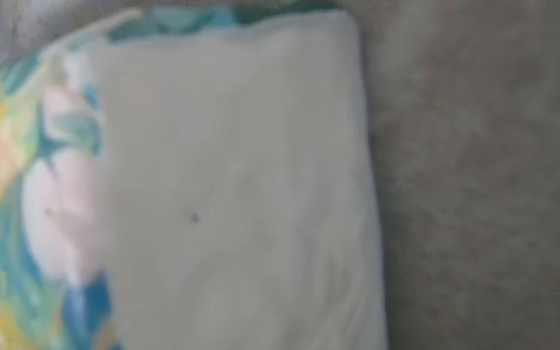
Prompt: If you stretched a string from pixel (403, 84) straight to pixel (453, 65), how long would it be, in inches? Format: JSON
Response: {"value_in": 0.3}

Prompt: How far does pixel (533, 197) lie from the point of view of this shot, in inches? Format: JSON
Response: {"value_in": 3.0}

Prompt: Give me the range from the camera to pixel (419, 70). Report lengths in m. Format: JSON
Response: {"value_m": 0.079}

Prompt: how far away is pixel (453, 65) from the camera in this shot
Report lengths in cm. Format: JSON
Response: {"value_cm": 7.7}

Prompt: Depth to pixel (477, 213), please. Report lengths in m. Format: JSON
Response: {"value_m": 0.081}

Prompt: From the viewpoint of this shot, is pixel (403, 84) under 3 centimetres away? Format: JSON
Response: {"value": false}

